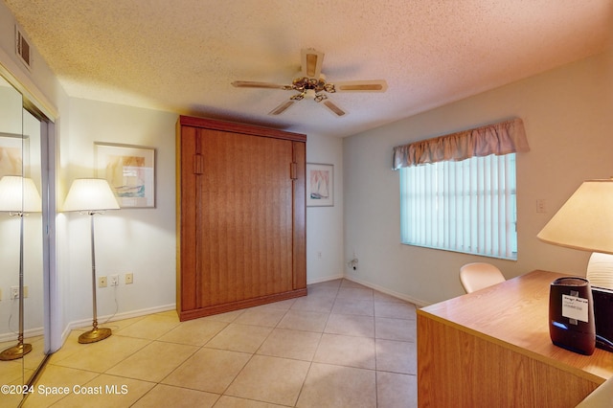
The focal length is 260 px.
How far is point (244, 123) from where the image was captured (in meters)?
3.54

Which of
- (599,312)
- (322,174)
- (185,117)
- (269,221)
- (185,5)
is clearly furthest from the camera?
(322,174)

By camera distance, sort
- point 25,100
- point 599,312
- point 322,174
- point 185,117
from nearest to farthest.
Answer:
point 599,312 → point 25,100 → point 185,117 → point 322,174

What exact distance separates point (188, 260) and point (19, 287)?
1288mm

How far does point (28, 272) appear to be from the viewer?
181 cm

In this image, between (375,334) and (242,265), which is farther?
(242,265)

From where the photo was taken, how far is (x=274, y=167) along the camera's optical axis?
3.40 metres

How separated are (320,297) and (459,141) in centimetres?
256

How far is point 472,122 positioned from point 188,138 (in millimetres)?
3077

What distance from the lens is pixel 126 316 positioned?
2.89 metres

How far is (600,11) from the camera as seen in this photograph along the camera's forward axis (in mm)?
1502

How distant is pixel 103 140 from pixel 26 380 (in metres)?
2.20

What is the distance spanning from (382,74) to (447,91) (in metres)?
0.84

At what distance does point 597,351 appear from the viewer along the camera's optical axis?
0.95 m

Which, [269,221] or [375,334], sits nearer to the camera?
[375,334]

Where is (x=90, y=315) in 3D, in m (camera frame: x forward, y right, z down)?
(2.73, -2.31, 1.19)

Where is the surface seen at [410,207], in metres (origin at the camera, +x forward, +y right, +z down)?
(3.39, 1.38, 0.04)

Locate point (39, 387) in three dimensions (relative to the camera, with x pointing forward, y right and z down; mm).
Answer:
(1798, -1876, 1290)

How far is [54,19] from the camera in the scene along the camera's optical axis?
5.13ft

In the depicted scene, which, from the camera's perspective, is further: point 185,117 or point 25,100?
point 185,117

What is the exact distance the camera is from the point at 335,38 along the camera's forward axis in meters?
1.74

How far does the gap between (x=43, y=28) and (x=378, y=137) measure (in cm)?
348

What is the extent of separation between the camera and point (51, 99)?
2148 mm
